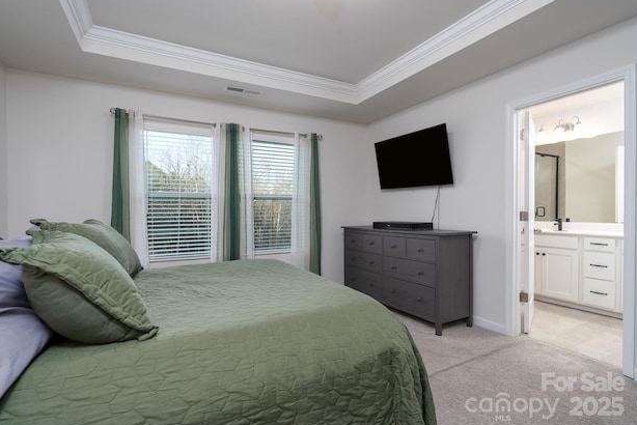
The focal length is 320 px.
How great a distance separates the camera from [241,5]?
2253 mm

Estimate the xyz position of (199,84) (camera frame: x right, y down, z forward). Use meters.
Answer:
(-1.18, -1.27, 3.11)

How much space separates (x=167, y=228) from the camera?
131 inches

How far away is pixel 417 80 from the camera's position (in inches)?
120

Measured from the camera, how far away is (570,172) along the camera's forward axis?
4133 mm

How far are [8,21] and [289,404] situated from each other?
2889 millimetres

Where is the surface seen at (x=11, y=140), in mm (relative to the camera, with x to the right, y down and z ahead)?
(-2661, -625, 2717)

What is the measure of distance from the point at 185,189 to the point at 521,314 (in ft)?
11.6

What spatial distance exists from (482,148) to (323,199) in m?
1.97

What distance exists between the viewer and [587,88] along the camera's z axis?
2295 mm

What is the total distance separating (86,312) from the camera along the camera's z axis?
98cm

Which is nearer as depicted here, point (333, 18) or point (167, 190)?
point (333, 18)

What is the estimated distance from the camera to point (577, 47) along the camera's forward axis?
2.34 meters

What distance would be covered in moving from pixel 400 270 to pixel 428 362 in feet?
3.42

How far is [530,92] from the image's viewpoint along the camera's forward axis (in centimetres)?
264

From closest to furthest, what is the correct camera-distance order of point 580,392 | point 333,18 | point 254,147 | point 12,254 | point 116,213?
point 12,254, point 580,392, point 333,18, point 116,213, point 254,147

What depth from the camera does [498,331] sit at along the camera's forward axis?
2.87m

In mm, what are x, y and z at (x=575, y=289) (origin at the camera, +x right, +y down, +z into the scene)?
(2889, 870, 3580)

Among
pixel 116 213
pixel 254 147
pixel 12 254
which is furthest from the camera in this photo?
pixel 254 147

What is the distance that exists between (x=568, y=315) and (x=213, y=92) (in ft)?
14.6

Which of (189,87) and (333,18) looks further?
(189,87)

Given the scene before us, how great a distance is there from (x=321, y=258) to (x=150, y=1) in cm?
306
